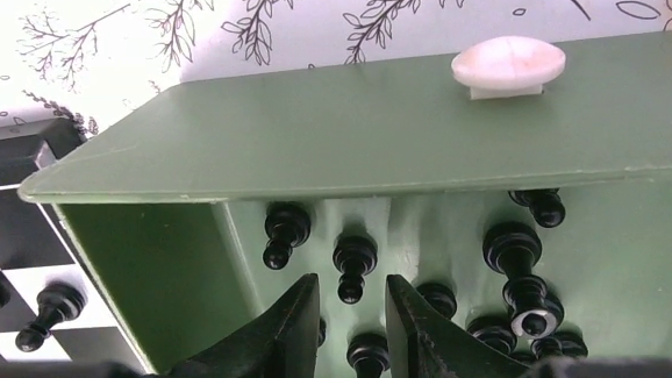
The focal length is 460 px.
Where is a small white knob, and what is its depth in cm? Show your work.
Position in the image: (504, 66)
Edge pixels: (453, 72), (565, 60)
Size in pixels = sqrt((565 - 453)**2 + (72 - 60)**2) = 113 px
Physical size ~ 2.0 cm
Depth = focal length * physical size / size in pixels = 460 * 2.0 / 113 = 8.1 cm
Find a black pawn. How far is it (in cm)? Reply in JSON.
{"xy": [62, 302], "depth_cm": 16.4}
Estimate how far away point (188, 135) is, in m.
0.097
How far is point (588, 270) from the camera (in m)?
0.158
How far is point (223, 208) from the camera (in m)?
0.156
